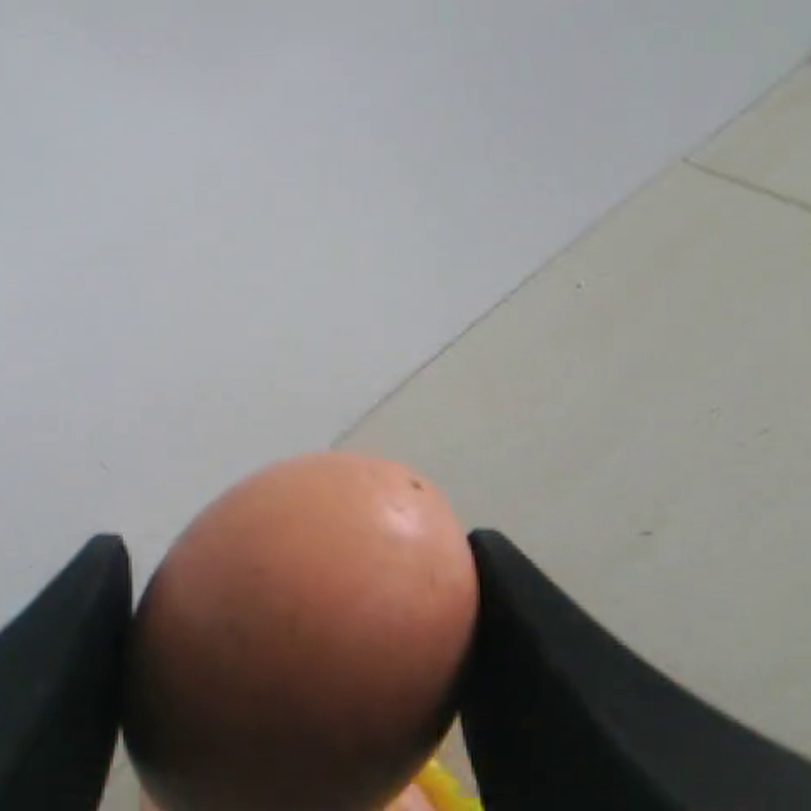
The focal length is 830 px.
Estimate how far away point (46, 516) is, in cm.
41.1
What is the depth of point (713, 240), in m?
0.460
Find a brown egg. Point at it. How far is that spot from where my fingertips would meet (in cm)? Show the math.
Where the fingertips would meet: at (295, 592), depth ≈ 12.0 cm
Brown egg: at (299, 637), depth ≈ 8.9 cm
Ahead = object depth − fingertip depth = 8.9 − 12.0 = -3.1 cm
Right of the fingertips ≈ 0.1 cm
Down from the fingertips ≈ -0.3 cm
Distance = √(ahead² + right² + down²) = √((-3.1)² + 0.1² + (-0.3)²) = 3.1 cm
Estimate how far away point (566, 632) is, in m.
0.090
